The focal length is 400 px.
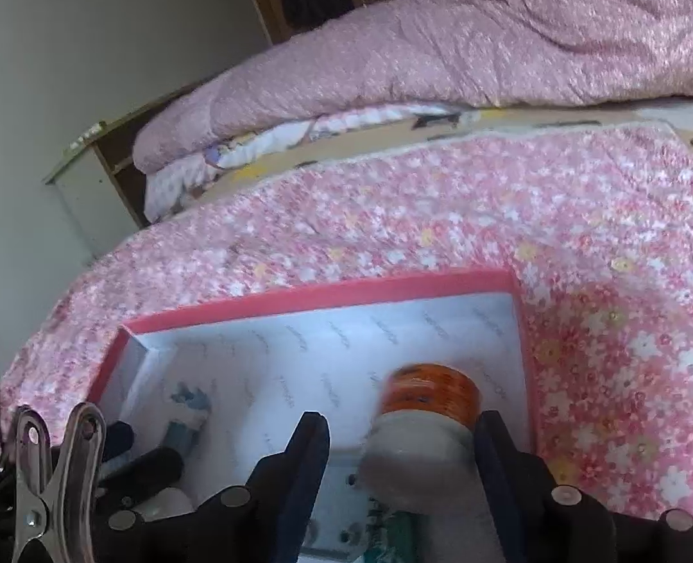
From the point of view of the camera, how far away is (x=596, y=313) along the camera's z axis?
0.153m

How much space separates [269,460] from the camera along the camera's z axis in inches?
3.62

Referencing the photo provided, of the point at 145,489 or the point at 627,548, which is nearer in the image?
the point at 627,548

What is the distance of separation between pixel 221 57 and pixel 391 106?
246.6 centimetres

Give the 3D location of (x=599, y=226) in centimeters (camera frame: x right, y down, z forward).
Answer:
(17.7, -4.4, 23.6)

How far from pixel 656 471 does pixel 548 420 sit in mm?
53

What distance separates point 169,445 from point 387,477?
150 millimetres

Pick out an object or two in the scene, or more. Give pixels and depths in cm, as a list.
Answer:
- flowered bedspread [660,338]: 12.8 cm
- red-rimmed box [314,300]: 21.9 cm
- orange label [431,390]: 11.9 cm

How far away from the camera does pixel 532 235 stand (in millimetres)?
217

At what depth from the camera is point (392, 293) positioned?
0.659ft

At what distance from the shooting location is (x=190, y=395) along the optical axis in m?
0.215

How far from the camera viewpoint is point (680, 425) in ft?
0.330

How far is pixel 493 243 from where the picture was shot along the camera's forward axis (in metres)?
0.228

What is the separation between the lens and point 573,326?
159 millimetres

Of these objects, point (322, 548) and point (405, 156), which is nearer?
point (322, 548)

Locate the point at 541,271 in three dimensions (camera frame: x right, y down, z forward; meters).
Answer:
(0.102, -0.007, 0.189)

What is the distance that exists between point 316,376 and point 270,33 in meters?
3.682

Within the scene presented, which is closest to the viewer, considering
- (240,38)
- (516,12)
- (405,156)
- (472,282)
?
(472,282)
